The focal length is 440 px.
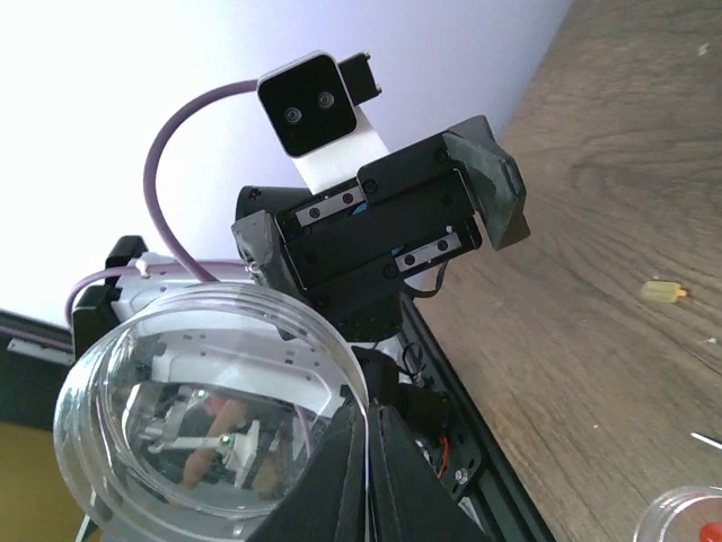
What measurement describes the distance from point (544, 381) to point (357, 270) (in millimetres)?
277

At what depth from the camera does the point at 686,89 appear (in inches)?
15.22

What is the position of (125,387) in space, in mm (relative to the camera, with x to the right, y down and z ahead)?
(-54, 27, 102)

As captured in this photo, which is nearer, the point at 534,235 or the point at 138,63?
the point at 534,235

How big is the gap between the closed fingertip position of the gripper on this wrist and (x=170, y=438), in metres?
0.046

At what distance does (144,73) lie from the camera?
2.021 ft

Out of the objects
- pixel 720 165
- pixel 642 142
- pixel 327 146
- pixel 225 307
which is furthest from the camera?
pixel 642 142

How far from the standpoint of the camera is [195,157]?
26.38 inches

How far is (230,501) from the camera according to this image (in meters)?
0.105

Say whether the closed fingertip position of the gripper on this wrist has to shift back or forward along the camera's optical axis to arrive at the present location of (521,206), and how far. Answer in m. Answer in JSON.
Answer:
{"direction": "forward", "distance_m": 0.070}

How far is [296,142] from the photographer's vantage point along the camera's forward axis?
22.6 centimetres

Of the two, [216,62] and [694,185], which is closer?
[694,185]

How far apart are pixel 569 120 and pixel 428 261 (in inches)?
15.76

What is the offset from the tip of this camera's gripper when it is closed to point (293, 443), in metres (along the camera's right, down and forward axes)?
(-0.016, 0.004, 0.002)

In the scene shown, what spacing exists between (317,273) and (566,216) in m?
0.347

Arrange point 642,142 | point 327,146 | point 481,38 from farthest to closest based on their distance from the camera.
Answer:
point 481,38 > point 642,142 > point 327,146

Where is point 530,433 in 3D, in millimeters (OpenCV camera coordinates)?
(162, 152, 411)

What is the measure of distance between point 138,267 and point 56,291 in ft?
1.541

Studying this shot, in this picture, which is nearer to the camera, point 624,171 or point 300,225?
point 300,225

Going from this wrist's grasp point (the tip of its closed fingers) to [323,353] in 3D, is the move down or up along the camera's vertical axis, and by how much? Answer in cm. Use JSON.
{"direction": "up", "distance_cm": 1.8}

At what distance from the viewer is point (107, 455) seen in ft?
0.326

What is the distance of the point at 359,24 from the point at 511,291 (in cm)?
44.6

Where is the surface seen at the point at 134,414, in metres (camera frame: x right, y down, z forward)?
(-0.052, 0.033, 0.101)

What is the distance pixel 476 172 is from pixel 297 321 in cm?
13.5

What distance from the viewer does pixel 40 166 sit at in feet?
2.107

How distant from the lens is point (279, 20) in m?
0.624

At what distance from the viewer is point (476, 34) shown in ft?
2.204
